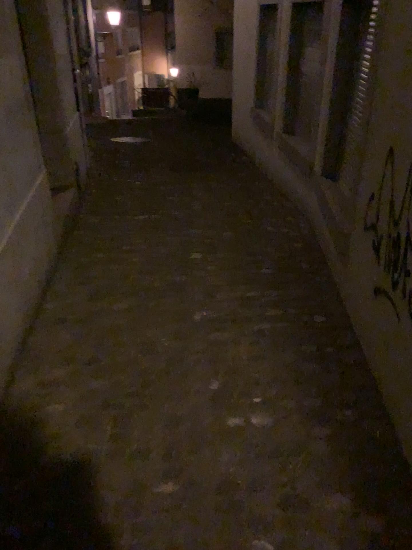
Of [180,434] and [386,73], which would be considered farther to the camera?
[386,73]

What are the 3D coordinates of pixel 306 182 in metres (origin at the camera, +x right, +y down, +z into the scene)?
(0.89, -0.75, 3.98)

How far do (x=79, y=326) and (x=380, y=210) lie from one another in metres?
1.63

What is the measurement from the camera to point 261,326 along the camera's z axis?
7.99ft

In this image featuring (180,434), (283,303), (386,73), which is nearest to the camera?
(180,434)

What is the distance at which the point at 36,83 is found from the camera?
3625 millimetres

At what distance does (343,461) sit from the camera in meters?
1.60

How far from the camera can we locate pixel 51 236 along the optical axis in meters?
3.09

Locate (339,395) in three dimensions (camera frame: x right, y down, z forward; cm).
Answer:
(56, 53, 191)

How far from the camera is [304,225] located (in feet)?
12.6

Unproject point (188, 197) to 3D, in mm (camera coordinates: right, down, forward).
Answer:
(-168, -737, 4715)

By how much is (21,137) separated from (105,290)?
0.99 m

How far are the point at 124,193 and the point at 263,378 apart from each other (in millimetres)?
3281

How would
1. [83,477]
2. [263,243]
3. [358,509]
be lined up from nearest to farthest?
[358,509], [83,477], [263,243]

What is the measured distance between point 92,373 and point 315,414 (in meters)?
1.00

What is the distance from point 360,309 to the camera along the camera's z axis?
6.98 feet

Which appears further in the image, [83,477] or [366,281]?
[366,281]

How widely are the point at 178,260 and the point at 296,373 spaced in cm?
145

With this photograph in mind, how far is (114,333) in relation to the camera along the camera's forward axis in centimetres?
239

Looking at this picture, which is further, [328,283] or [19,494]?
[328,283]

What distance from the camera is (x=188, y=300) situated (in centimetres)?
271

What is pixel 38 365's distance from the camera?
2.14 metres

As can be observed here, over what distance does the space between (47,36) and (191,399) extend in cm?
329
